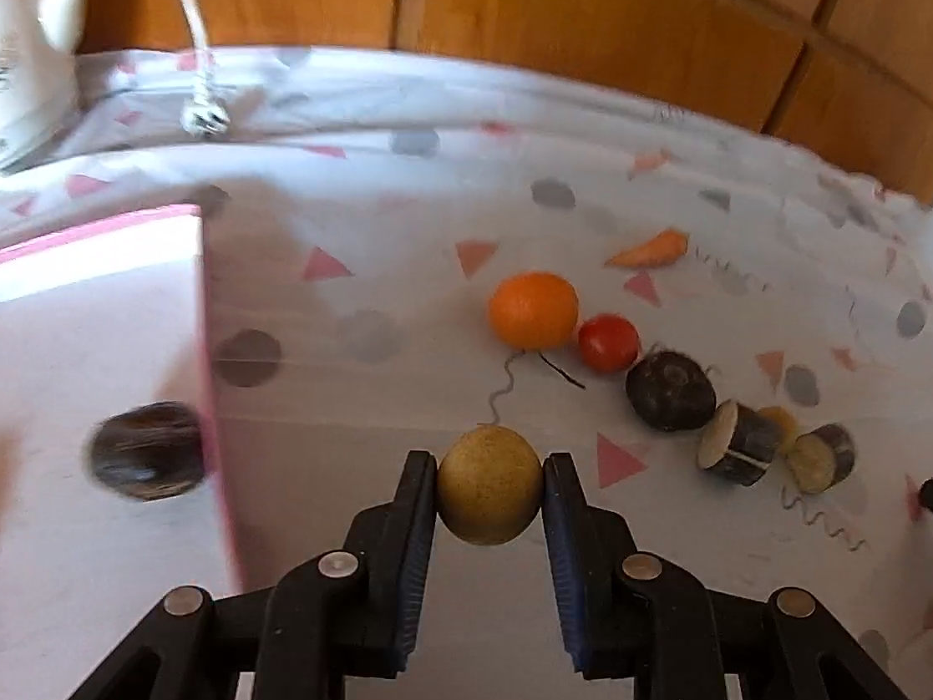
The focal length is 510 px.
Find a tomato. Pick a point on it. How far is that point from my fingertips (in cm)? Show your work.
Where the fingertips would meet: pixel (485, 465), depth ≈ 13.1 cm
Tomato: pixel (610, 342), depth ≈ 23.7 cm
Forward = object depth − fingertip depth = 23.7 − 13.1 = 10.6 cm
Right of the fingertips ≈ 5.9 cm
Down from the fingertips ≈ -3.0 cm
Distance = √(forward² + right² + down²) = √(10.6² + 5.9² + (-3.0)²) = 12.5 cm
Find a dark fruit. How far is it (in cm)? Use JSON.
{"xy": [144, 450], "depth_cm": 13.6}
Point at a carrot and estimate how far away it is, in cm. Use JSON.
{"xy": [650, 250], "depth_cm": 30.6}
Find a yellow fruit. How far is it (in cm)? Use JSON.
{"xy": [491, 485], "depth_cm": 10.3}
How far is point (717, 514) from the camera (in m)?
0.205
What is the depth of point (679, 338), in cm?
27.6
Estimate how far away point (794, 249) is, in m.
0.355
